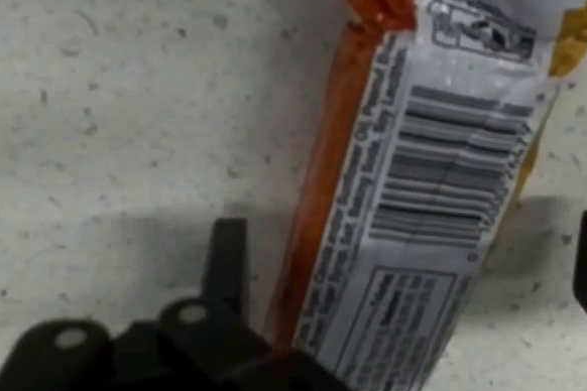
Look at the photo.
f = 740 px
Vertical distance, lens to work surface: 14.6 cm.
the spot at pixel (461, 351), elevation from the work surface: 0.0 cm.
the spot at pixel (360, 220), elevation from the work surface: 2.6 cm.
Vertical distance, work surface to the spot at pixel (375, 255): 2.6 cm.
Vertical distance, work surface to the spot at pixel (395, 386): 2.5 cm.
